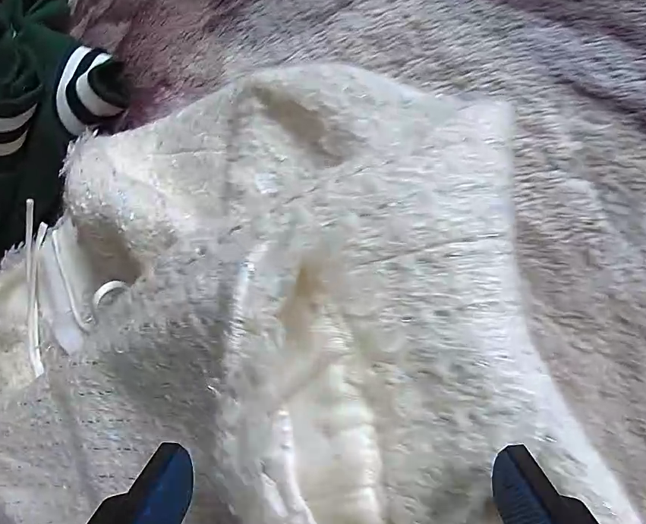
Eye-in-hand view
Prompt: distance camera point 348,76
Tell me briefly.
Response: About 16 centimetres.

Prompt: Give me the range from the camera to point 99,86. Tell me briefly.
Response: Somewhere near 24 centimetres.

Prompt: Find how much deeper point 346,121 is than point 611,75 in this image. Tell me briefly.
Response: Just about 4 centimetres.

Prompt: I'm checking: point 345,130 further than 8.7 centimetres from the camera?
Response: yes

Prompt: From this vantage point, how far off is point 389,129? Tell me briefly.
Response: Roughly 15 centimetres.

Prompt: If I'm looking through this camera, how far away is point 178,171? Tell me briefly.
Response: It's 19 centimetres away.

Prompt: Estimate how far point 345,130 lies from point 178,171 in the physical scene. Tell me briefly.
Response: Roughly 8 centimetres.

